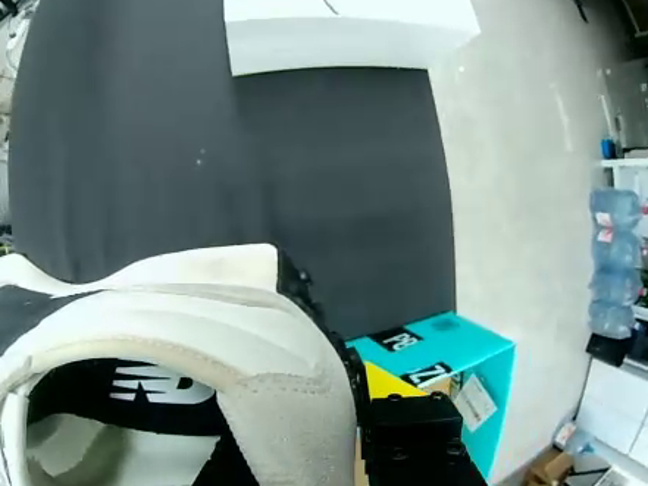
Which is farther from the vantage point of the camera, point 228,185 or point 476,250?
point 476,250

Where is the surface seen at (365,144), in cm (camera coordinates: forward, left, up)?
(42.3, -5.7, 14.0)

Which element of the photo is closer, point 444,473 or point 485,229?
point 444,473

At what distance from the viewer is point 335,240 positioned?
1.400ft

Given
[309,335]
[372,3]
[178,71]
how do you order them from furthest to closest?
[178,71] > [372,3] > [309,335]

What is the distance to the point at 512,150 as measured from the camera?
1399mm

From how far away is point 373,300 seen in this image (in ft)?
1.48

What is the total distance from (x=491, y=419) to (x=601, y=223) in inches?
86.42

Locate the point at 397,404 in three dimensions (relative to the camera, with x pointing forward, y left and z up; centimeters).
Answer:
(8.5, -2.2, -5.0)

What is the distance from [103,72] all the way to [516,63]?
1982mm

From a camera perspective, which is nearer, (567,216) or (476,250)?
(476,250)

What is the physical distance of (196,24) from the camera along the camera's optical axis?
34.4 cm

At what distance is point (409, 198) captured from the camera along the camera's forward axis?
447mm

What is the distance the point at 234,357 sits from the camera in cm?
6.8

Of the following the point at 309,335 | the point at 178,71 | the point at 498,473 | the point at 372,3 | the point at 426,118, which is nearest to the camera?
the point at 309,335

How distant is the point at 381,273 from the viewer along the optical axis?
44.8cm

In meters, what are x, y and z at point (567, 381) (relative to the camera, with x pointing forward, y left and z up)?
(1.805, -2.015, -1.142)

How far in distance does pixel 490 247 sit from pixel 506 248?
127 millimetres

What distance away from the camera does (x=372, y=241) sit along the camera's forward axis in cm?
44.0

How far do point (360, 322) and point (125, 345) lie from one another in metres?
0.41

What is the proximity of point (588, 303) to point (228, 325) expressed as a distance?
8.887ft

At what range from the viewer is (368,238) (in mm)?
438

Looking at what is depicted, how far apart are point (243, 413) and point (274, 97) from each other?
404 mm
